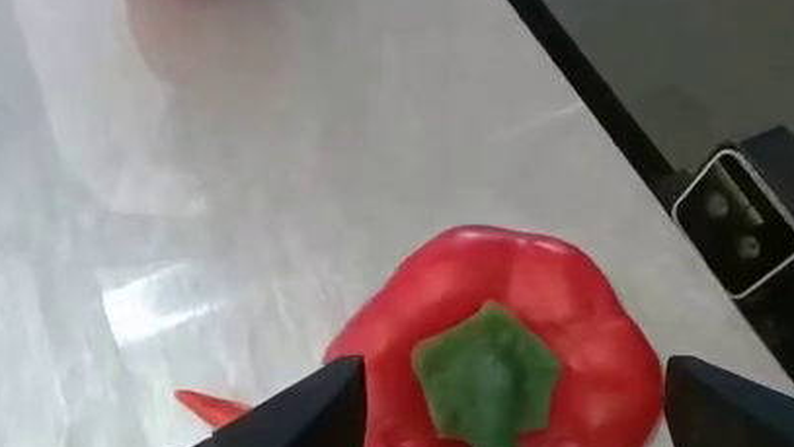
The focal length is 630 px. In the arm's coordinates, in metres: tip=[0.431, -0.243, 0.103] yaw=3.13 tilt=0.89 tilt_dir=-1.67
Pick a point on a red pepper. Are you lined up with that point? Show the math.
Red pepper: pixel (498, 297)
Where the gripper would land, going straight down: (504, 426)
Error right in the image ≈ 0.000 m
Error up in the image ≈ 0.027 m
Image right, in the arm's axes = (cos(yaw), sin(yaw)) = (cos(3.13), sin(3.13)) = (-1.000, 0.012)
Image up, in the arm's axes = (-sin(yaw), cos(yaw)) = (-0.012, -1.000)
Move = error right * image right + error up * image up = 0.000 * (-1.000, 0.012) + 0.027 * (-0.012, -1.000) = (0.000, -0.027) m
Goal = tip + move = (0.431, -0.243) + (0.000, -0.027) = (0.431, -0.270) m
Length of the move = sqrt(0.000^2 + (-0.027)^2) = 0.027 m
Lined up (within 0.02 m)? 0.027 >= 0.02, so no
